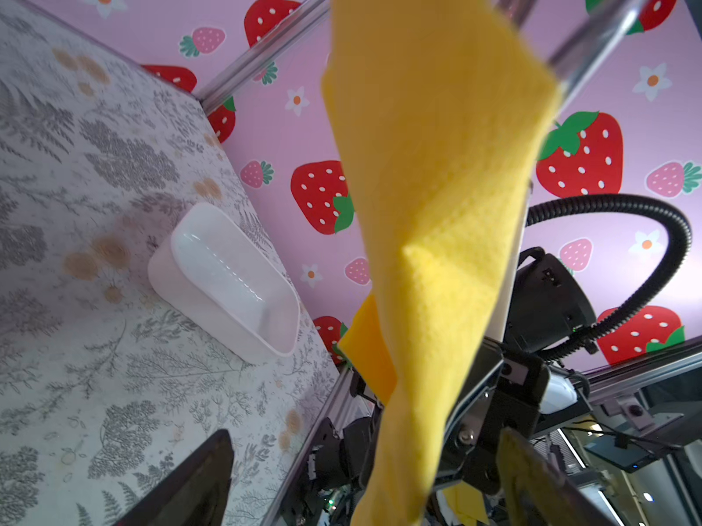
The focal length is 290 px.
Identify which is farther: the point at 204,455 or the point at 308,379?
the point at 308,379

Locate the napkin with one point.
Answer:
[436,205]

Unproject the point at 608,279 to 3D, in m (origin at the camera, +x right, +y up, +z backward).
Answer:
(0.564, -0.034, -0.610)

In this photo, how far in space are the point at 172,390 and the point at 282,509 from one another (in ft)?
0.719

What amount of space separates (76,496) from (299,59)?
798 millimetres

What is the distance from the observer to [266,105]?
2.504 ft

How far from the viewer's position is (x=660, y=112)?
1.810 ft

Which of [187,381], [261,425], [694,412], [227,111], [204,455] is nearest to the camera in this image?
[204,455]

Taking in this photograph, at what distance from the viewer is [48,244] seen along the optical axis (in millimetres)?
318

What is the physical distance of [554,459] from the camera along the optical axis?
592mm

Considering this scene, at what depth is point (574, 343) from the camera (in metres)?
0.194

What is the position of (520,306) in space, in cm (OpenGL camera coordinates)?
(12.3, -3.0, -20.6)

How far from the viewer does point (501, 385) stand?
0.155 m

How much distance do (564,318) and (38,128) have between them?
0.565 meters

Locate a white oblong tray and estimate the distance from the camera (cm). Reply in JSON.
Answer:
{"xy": [227, 273], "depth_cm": 53.0}

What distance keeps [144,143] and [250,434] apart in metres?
0.460

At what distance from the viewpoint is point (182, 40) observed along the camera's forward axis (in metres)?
0.626

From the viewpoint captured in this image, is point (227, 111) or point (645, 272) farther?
point (227, 111)

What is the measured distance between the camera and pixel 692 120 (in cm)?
54.0
